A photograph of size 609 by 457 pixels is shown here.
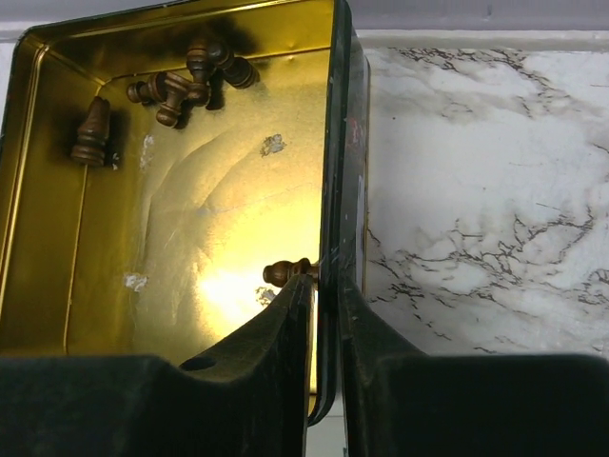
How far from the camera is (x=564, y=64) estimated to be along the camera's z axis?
0.173 m

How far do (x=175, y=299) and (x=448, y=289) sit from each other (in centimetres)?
13.9

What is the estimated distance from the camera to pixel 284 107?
216mm

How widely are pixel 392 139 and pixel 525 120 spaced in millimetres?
60

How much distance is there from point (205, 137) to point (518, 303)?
177mm

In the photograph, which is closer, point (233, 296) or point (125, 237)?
point (233, 296)

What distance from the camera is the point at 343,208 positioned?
0.499 ft

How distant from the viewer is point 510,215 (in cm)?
17.2

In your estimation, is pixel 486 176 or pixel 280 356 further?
pixel 486 176

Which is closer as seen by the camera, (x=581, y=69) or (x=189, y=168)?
(x=581, y=69)

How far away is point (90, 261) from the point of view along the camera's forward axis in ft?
0.776

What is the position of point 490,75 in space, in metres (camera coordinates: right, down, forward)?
(0.086, -0.071, 0.184)

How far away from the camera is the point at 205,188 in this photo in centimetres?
22.6

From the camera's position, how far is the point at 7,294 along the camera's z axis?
20.7 cm

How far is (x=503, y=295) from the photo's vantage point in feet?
0.553

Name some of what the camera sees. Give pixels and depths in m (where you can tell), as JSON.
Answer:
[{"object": "dark pawn", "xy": [285, 273]}, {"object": "gold tin", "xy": [338, 142], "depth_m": 0.153}]

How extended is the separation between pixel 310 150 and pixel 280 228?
4.2 cm

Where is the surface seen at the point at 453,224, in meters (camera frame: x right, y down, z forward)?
(0.067, -0.002, 0.180)
